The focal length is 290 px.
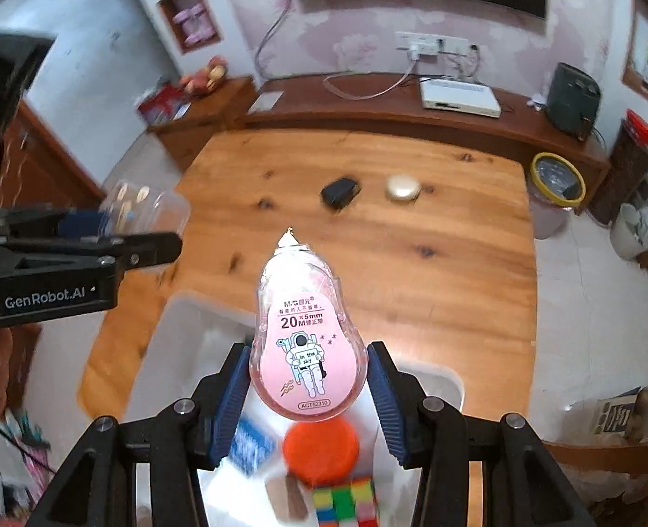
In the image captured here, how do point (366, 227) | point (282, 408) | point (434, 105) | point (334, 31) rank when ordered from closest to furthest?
point (282, 408)
point (366, 227)
point (434, 105)
point (334, 31)

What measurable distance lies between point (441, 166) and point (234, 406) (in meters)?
0.458

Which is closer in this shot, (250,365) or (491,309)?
(250,365)

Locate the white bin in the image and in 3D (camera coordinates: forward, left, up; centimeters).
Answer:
(441,381), at (21.7, -10.1, -9.9)

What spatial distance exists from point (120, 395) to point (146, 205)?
1.197ft

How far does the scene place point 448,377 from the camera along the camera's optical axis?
20.4cm

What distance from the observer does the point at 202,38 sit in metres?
1.049

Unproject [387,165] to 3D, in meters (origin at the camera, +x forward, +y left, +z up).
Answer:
(0.446, -0.105, 0.161)

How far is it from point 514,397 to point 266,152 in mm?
554

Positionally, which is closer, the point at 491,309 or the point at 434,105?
the point at 491,309

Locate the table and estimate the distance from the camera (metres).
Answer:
(398, 234), 0.378 metres

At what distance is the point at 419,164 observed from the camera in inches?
17.16

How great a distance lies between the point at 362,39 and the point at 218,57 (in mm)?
709

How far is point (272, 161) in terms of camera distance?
0.498 meters

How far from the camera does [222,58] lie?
113.0cm

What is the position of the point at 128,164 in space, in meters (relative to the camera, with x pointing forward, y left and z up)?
(1.937, 1.646, 0.872)

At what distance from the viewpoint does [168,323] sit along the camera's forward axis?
28.5cm

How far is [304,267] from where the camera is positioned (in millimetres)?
109

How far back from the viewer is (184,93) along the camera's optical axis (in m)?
1.128

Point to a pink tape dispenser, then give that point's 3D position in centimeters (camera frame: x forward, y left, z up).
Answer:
(307,347), at (10.1, 0.6, -3.0)
